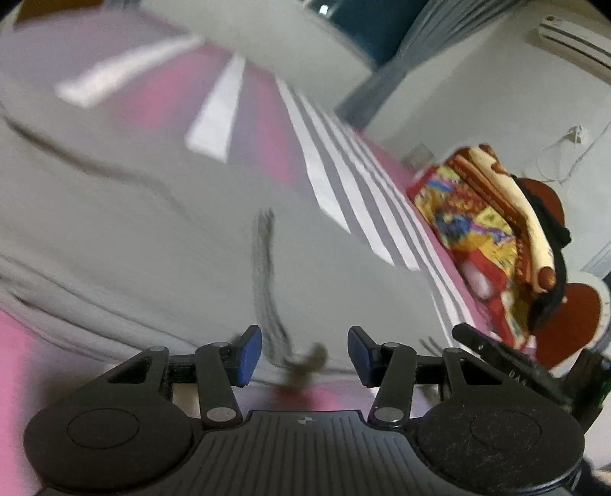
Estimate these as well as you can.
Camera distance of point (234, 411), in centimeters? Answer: I'd say 6.3 cm.
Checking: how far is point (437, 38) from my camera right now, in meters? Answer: Around 1.330 m.
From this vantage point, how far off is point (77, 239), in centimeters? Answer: About 12.3 cm.
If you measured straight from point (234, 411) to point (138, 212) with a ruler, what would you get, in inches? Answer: Estimated: 6.1 in.
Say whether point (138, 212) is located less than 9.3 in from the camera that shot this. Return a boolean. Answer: True
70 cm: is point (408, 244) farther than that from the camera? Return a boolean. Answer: False
